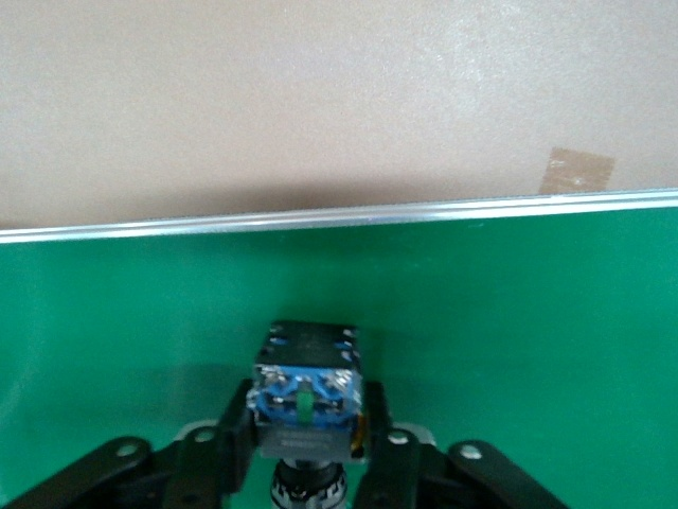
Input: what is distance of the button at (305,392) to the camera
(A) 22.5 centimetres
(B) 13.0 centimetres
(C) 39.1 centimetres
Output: B
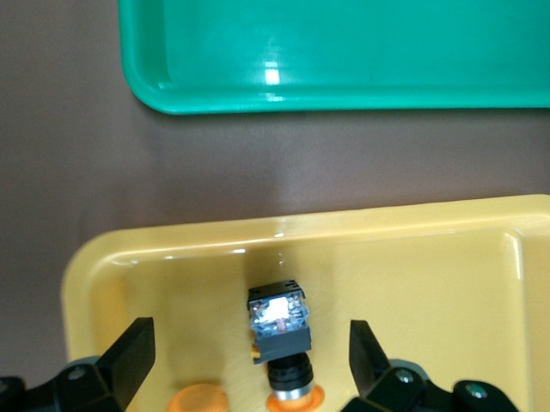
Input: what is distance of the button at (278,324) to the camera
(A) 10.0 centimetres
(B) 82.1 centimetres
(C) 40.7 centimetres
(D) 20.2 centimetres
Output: D
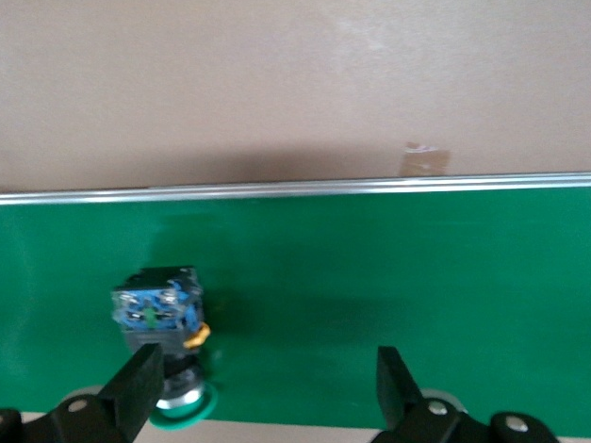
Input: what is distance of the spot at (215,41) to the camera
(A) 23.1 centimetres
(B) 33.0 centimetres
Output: A
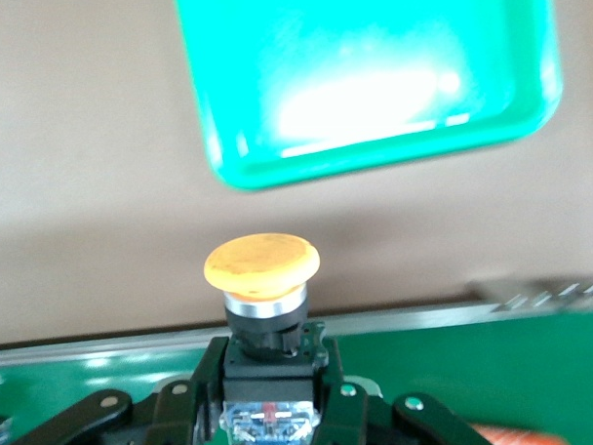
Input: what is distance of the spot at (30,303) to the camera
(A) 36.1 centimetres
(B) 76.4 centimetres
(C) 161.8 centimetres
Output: A
